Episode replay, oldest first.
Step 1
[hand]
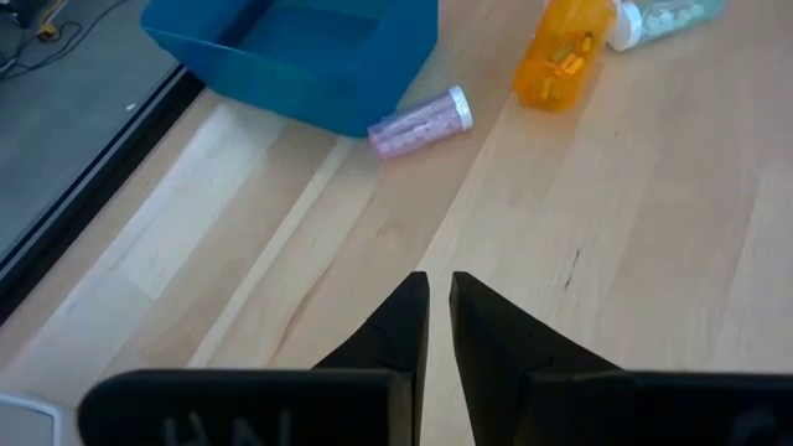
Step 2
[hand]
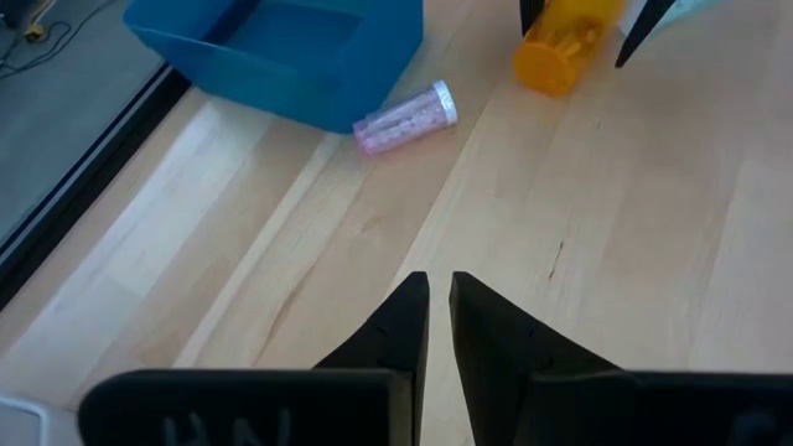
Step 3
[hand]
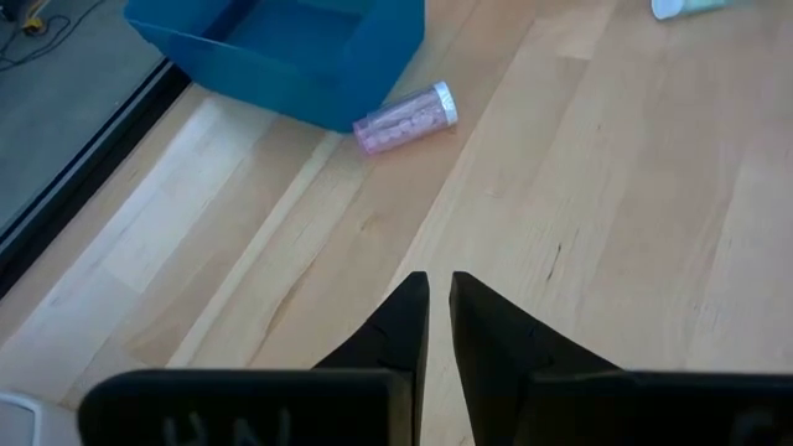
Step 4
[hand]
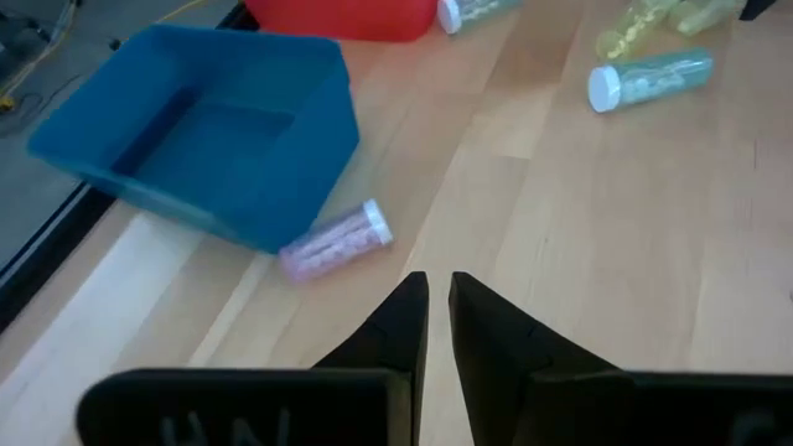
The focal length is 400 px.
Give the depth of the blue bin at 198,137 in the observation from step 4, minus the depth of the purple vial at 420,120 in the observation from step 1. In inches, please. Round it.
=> 3 in
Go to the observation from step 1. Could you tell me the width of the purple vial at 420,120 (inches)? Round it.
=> around 1 in
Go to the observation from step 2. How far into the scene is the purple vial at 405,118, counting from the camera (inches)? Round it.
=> around 10 in
